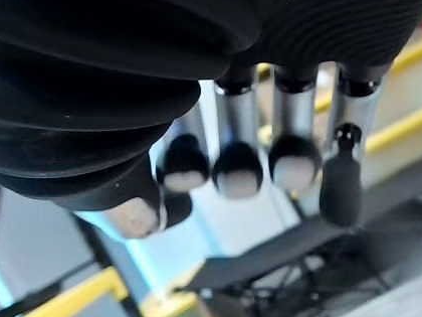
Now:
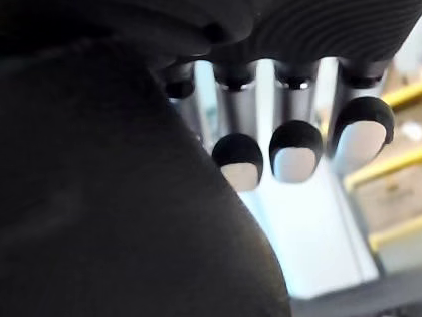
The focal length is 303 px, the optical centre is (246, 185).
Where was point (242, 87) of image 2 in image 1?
on the gripper
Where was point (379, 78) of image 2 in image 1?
on the gripper
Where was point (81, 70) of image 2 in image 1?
moved
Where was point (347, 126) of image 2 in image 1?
moved
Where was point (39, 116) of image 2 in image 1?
moved
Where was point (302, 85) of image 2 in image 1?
on the gripper
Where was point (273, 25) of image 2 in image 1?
on the gripper
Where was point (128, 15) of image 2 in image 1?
on the gripper
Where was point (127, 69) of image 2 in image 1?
moved
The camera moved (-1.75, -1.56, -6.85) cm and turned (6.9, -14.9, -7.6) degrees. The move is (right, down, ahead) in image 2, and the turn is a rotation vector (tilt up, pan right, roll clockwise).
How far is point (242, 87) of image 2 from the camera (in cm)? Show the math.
Match in image 1: it moves with the camera, so can't triangulate
Estimated depth ≈ 11.7 cm
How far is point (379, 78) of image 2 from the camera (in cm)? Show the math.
Match in image 1: it moves with the camera, so can't triangulate
Estimated depth ≈ 10.3 cm
